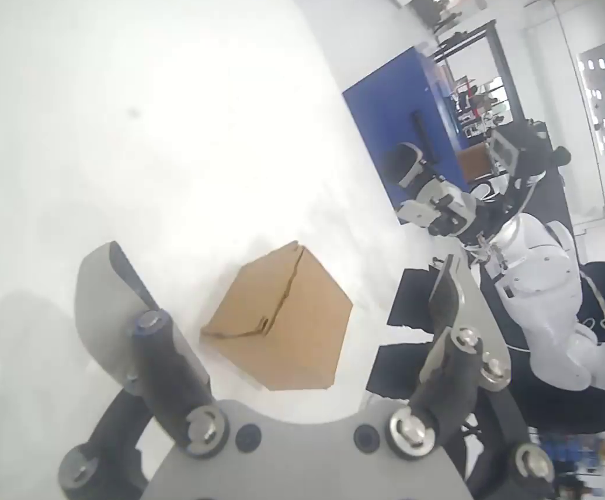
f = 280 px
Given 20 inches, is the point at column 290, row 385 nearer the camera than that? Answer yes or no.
yes
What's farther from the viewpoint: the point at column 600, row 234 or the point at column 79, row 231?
the point at column 600, row 234
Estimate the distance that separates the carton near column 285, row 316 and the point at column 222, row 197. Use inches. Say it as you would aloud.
six inches
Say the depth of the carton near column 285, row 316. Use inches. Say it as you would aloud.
eight inches
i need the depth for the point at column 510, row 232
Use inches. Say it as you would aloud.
thirteen inches
